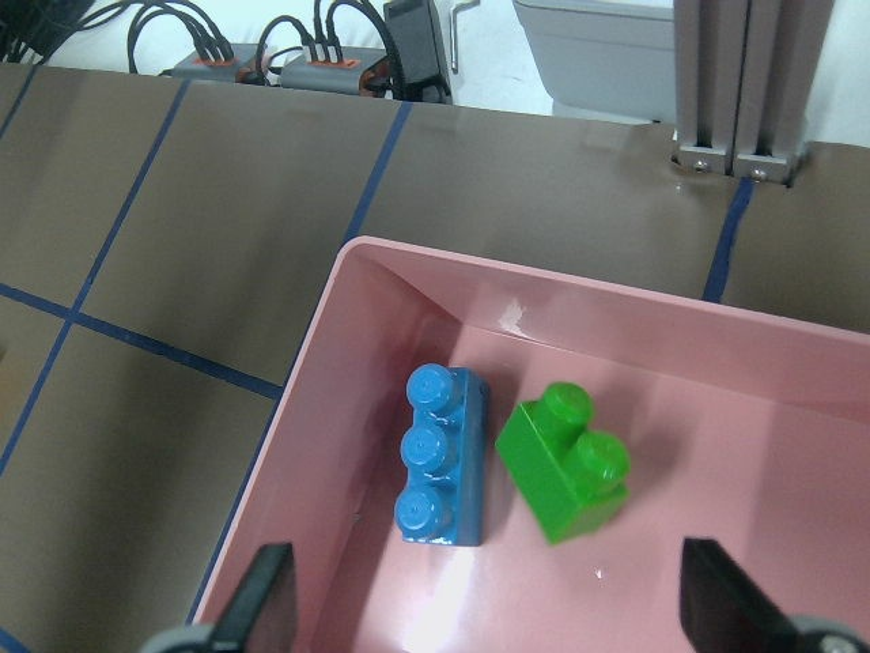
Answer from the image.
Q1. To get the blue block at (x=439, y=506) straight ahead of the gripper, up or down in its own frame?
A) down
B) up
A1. A

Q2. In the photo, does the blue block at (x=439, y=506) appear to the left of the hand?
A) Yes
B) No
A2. A

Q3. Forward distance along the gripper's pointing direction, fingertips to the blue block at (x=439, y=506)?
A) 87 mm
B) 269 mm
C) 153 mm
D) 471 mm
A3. C

